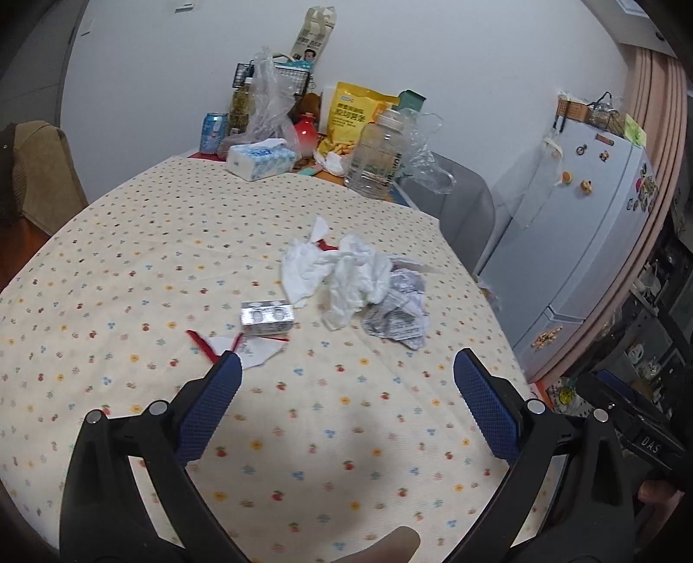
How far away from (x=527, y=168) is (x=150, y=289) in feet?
4.876

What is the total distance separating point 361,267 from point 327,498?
211 millimetres

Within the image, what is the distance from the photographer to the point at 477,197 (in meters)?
1.027

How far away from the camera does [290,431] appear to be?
0.166 meters

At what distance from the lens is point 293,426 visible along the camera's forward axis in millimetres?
170

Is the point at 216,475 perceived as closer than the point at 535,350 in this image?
Yes

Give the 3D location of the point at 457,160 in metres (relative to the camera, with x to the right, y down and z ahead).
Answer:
(0.499, -0.528, 1.043)

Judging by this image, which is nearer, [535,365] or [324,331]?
[324,331]

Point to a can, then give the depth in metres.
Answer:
[213, 131], 0.553 metres

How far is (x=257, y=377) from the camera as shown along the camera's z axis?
0.192 metres

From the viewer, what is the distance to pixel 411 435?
19.0 centimetres

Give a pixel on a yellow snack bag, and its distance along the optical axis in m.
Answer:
(355, 117), 0.729 m

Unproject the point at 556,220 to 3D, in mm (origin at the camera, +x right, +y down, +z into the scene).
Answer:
(958, -262, 911)

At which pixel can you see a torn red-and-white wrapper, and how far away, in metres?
(243,349), 0.205 metres

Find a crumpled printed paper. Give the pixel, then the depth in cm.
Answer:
(398,316), 26.0 cm

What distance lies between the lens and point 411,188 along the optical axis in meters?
0.974

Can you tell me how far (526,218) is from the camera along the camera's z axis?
103.4 cm

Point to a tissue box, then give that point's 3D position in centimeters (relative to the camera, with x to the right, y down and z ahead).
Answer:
(260, 158), at (-17.3, -24.1, 48.1)

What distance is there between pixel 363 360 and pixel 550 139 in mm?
1379

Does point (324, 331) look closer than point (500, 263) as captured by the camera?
Yes

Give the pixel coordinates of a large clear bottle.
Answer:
(377, 156)

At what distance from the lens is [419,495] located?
14.5 cm

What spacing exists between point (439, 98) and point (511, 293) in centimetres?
98.1
